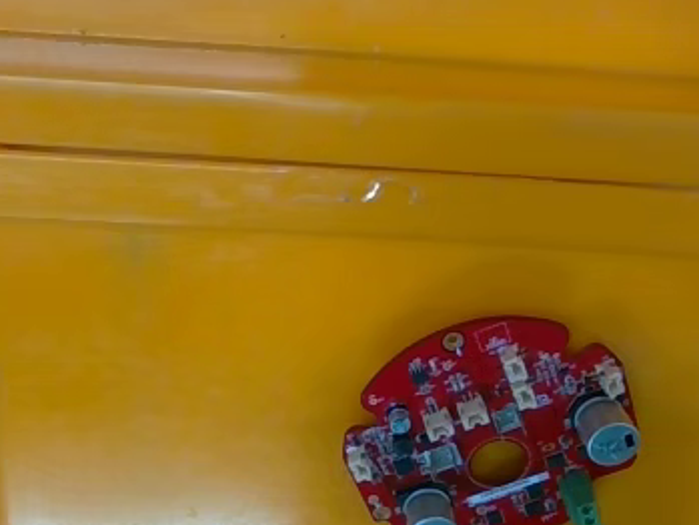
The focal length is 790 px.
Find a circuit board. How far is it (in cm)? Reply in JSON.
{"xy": [451, 395], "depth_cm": 24.2}
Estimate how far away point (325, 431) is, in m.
0.260
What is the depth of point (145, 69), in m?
0.185
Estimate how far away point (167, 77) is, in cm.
17.2
